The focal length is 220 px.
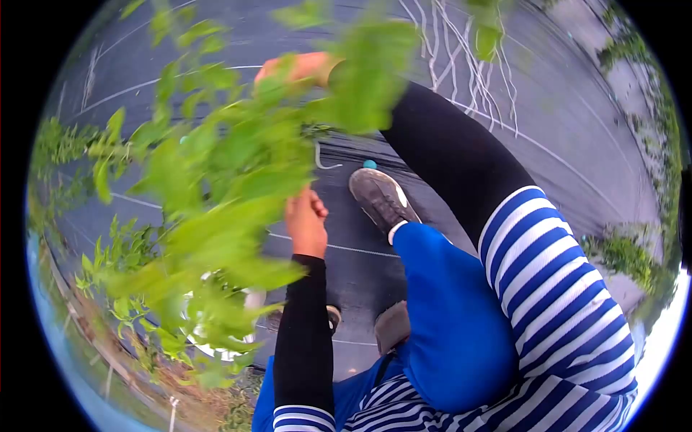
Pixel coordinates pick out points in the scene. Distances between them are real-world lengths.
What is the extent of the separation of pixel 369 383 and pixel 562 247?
0.45 m

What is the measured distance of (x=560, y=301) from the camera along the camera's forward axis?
3.79 inches

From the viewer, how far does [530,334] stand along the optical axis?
109mm

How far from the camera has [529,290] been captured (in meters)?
0.12

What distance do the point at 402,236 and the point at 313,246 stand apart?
0.464 feet

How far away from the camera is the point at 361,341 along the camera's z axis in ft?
2.40

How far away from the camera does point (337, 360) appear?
735mm

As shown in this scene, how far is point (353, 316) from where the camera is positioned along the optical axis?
68.6 cm

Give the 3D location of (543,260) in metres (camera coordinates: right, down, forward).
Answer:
(0.131, 0.029, 0.116)

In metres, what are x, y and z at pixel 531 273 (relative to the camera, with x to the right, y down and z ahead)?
(0.123, 0.038, 0.121)

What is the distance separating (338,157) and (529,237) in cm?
44.3

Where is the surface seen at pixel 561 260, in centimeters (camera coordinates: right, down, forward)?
(14.7, 2.9, 10.9)

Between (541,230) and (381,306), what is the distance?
2.111 ft

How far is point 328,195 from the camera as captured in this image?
23.58 inches

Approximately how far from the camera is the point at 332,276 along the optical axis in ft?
2.10

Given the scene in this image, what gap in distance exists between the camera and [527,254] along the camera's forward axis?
12.7cm
